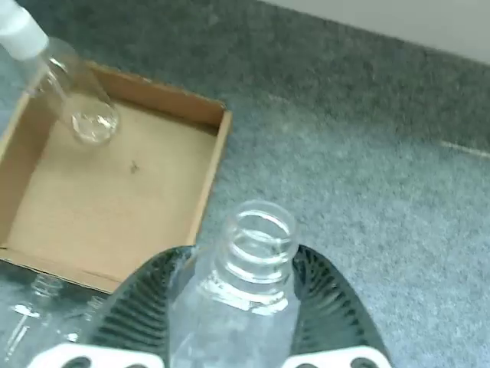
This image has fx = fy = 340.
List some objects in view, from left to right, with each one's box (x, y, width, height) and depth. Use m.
1. cardboard box: [0, 64, 231, 228], 0.287 m
2. white-capped clear bottle: [0, 0, 119, 146], 0.211 m

